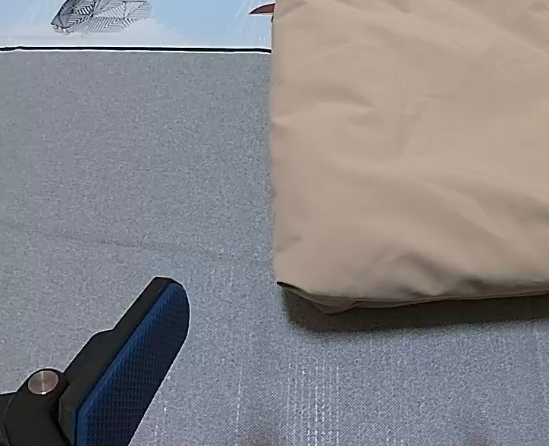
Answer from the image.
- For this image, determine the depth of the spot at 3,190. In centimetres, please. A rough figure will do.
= 34
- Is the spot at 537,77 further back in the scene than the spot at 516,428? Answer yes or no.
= Yes.
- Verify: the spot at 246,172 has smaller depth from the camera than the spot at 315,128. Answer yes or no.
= No.
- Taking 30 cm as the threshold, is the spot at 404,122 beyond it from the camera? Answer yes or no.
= No.
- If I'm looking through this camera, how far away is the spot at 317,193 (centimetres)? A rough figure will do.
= 24
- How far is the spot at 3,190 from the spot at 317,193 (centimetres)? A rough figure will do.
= 27
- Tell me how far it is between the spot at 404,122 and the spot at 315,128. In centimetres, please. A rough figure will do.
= 5
